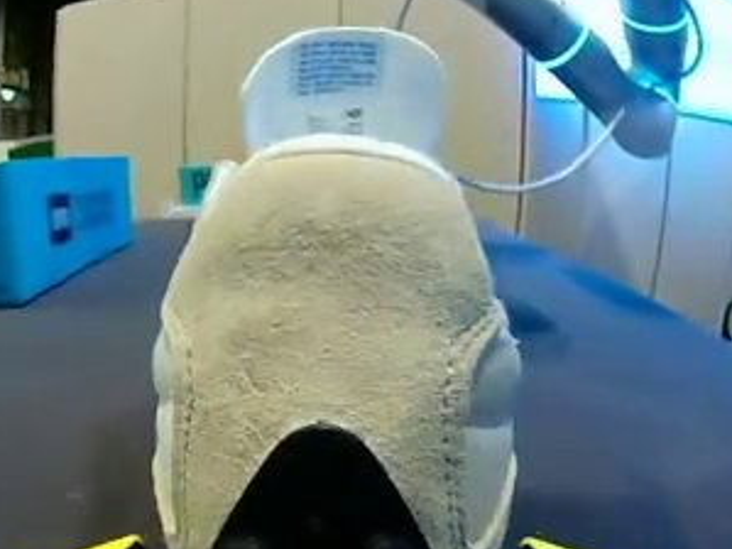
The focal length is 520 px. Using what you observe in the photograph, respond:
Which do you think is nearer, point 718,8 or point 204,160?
point 718,8

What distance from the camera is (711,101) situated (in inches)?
60.40

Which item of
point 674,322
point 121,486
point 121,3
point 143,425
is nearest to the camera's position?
point 121,486

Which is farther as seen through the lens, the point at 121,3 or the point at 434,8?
the point at 121,3

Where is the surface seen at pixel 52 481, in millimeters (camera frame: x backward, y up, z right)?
(-172, -81, -129)

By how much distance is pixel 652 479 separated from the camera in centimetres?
18.9

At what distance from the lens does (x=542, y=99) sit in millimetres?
1931

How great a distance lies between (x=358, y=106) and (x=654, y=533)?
0.192 meters

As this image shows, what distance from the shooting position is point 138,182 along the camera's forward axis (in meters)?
2.522

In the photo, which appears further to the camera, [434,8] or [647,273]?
[647,273]

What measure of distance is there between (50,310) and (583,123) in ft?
6.965

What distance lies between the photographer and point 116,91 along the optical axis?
7.889 ft

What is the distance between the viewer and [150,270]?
555mm

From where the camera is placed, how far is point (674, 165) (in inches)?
84.13

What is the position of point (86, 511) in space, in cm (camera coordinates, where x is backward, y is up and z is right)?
(-15.8, -8.5, -10.4)

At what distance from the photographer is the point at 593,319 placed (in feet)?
1.381

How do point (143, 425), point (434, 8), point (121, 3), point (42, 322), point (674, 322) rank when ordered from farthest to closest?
1. point (121, 3)
2. point (434, 8)
3. point (674, 322)
4. point (42, 322)
5. point (143, 425)

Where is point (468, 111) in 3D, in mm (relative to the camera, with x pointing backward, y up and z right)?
(-2158, 717, 448)

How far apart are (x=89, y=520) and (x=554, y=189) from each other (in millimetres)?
2354

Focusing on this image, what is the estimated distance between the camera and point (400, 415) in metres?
0.085

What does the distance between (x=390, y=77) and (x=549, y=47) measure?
0.414m

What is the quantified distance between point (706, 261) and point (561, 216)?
831mm

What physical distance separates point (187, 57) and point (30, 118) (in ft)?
14.125
